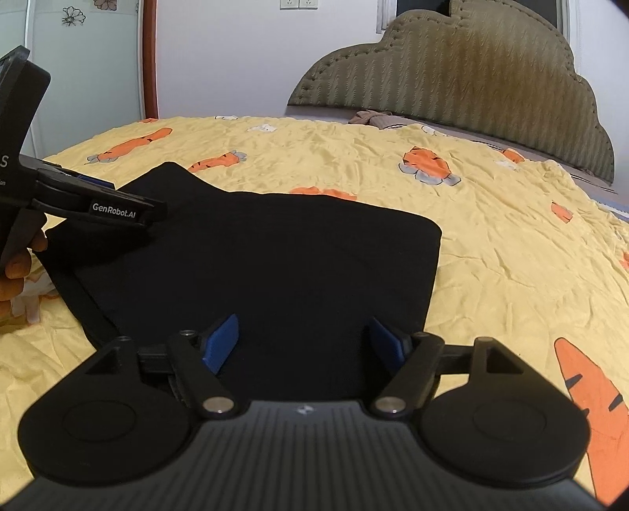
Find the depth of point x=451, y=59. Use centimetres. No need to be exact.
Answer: Approximately 99 centimetres.
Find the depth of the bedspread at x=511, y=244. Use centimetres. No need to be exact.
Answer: Approximately 27 centimetres.
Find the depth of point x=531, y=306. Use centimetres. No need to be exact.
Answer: Approximately 19 centimetres.
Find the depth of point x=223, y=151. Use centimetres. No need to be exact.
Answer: Approximately 46 centimetres.
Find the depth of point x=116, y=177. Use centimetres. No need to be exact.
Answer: Approximately 37 centimetres.
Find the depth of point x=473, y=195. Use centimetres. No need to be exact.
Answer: Approximately 37 centimetres.
